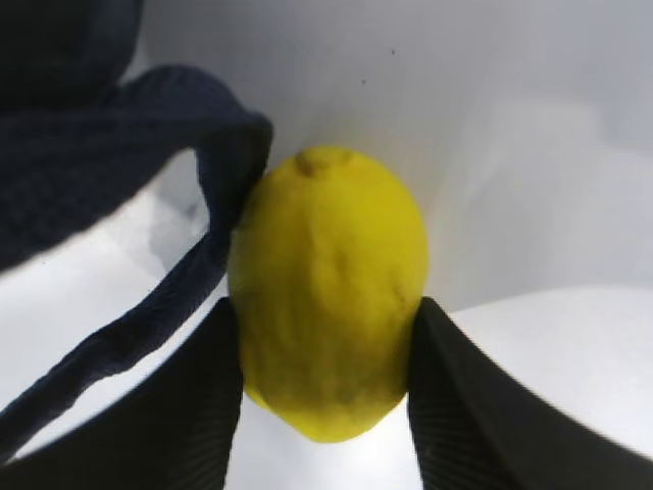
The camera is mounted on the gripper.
Distance of the point at (171, 436) from the lens?
=> 7 cm or so.
The point at (321, 108) or the point at (229, 341): which one is farther away from the camera?
=> It would be the point at (321, 108).
Between the point at (528, 462) and the lemon at (327, 306), which is further from where the shot was taken?
=> The farther one is the lemon at (327, 306).
The lemon at (327, 306) to the point at (229, 341), how far?
=> Roughly 2 cm.
Report the depth value at the point at (110, 298).
=> It's 18 cm away.
Which one is more distant from the lens: the point at (554, 17) or the point at (81, 276)?
=> the point at (81, 276)
